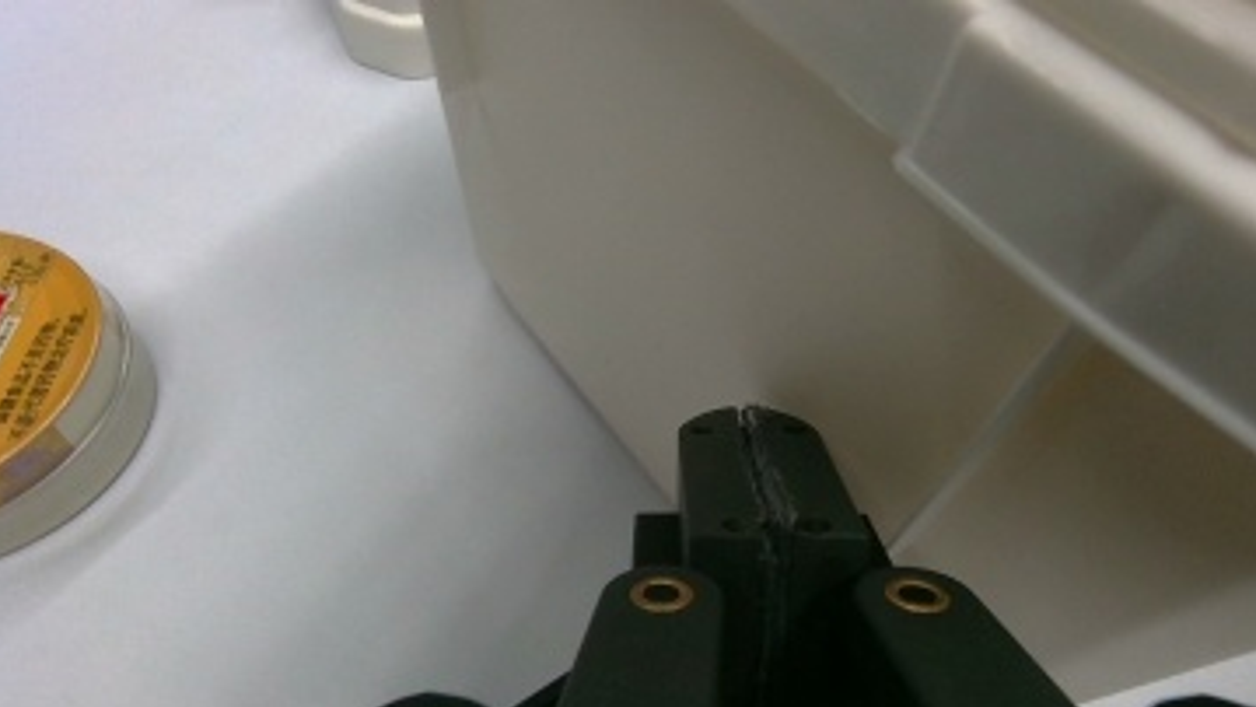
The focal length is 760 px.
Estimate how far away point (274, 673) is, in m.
0.144
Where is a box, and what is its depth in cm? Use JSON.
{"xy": [1, 404], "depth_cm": 14.2}
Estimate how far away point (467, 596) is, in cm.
15.5
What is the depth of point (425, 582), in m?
0.155
